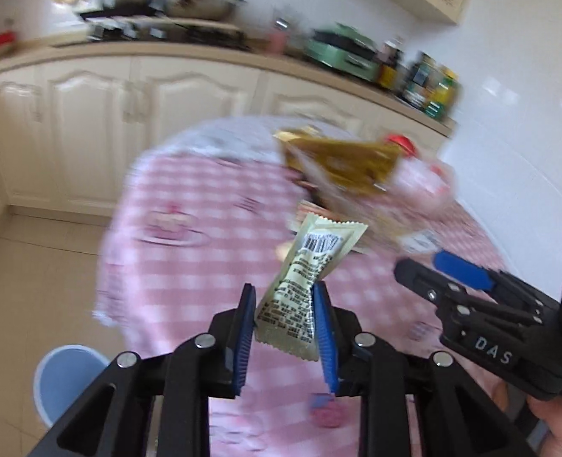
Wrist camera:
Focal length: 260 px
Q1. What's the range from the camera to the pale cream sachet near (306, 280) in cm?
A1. 12.4

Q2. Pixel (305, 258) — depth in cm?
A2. 12.8

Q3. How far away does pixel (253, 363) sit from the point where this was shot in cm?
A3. 14.1

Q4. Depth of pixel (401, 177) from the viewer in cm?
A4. 35.9

